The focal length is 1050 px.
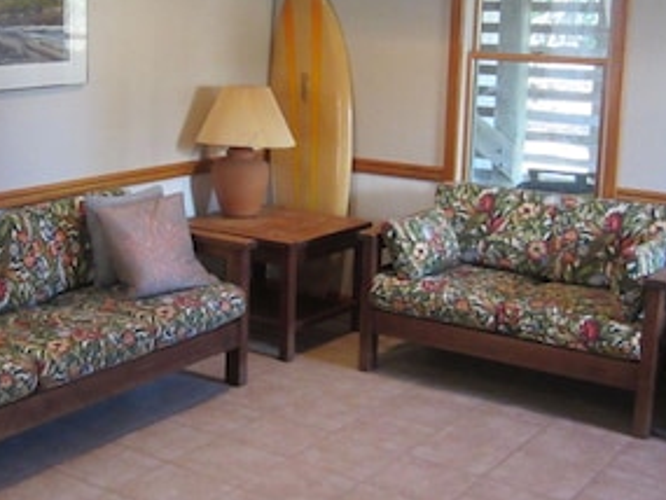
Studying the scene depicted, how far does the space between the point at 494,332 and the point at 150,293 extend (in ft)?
4.48

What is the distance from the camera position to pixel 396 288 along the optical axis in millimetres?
4494

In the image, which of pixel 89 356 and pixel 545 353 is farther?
pixel 545 353

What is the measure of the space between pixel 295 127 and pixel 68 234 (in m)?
1.68

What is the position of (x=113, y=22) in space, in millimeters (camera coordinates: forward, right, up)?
(4535, -972, 1009)

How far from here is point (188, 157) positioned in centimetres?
515

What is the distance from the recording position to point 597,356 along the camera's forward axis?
4.11 m

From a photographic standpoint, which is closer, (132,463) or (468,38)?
(132,463)

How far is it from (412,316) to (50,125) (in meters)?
1.71

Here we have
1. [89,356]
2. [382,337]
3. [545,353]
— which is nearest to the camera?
[89,356]

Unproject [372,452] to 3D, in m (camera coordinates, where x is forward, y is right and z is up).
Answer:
(3.82, 0.13, -0.71)

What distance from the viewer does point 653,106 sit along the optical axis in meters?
4.68

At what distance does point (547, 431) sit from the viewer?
4120 millimetres

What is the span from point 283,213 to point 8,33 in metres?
1.77

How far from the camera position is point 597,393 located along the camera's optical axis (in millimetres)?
4574

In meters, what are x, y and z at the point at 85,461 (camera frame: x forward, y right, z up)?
(3.59, -0.85, -0.72)

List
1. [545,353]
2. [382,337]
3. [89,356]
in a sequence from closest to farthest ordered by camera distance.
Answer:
[89,356] < [545,353] < [382,337]

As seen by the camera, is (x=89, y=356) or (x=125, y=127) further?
(x=125, y=127)

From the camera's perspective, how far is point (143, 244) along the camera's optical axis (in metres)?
4.07

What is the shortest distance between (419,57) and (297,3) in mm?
720

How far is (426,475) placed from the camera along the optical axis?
144 inches

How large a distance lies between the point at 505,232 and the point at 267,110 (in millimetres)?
1231

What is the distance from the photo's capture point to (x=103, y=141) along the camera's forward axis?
4607 millimetres
